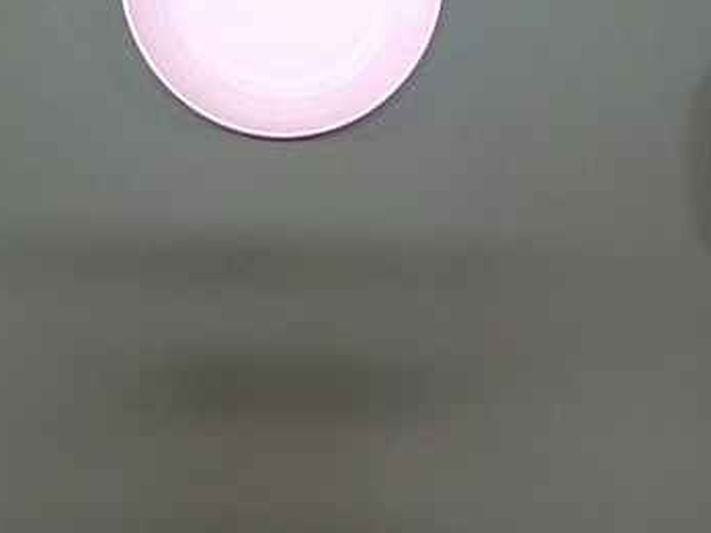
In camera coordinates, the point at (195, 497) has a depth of 0.56 meters.
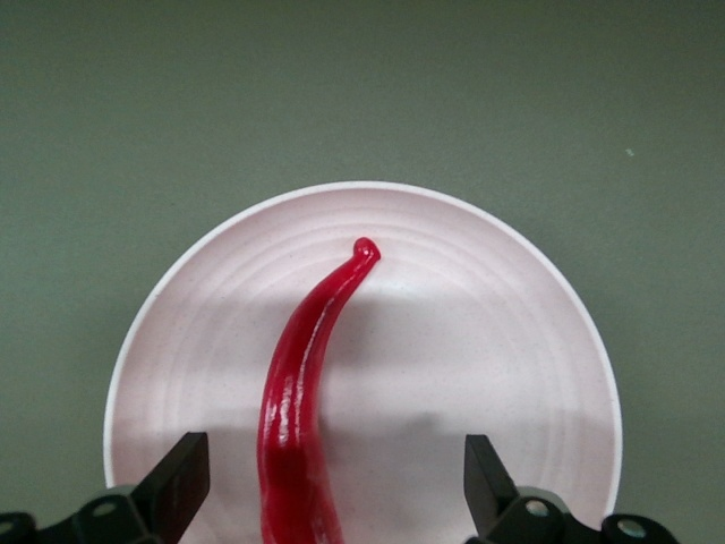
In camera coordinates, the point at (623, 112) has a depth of 0.20 meters.
